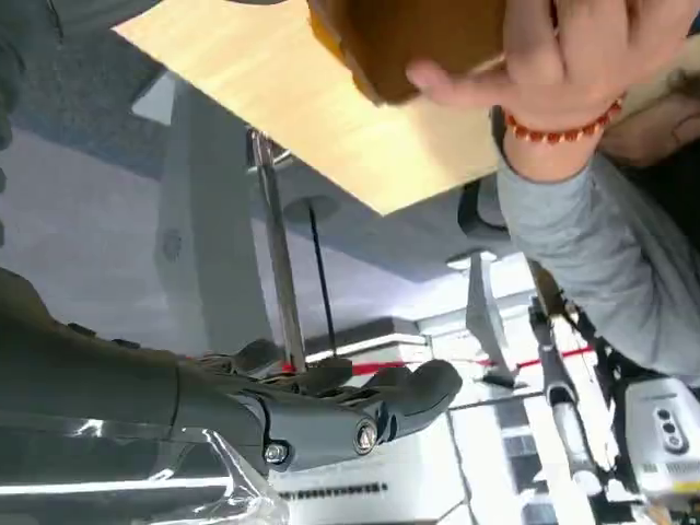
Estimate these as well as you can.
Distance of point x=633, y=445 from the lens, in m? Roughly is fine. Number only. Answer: 1.55
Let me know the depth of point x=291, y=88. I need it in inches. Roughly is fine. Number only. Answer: 15
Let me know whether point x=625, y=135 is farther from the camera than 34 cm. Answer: Yes.
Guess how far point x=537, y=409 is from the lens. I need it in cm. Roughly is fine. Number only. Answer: 450
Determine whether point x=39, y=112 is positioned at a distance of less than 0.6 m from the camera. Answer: No.
